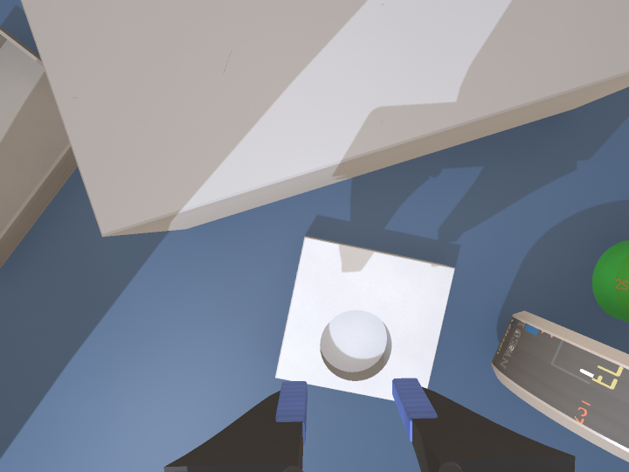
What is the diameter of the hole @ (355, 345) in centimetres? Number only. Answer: 3.7
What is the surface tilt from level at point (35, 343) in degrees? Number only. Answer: 0
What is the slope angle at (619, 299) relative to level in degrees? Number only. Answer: 89
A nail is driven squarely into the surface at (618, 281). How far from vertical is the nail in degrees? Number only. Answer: 89
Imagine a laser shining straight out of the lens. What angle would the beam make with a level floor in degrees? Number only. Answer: 87
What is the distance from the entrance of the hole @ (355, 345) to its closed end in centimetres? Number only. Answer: 1.1
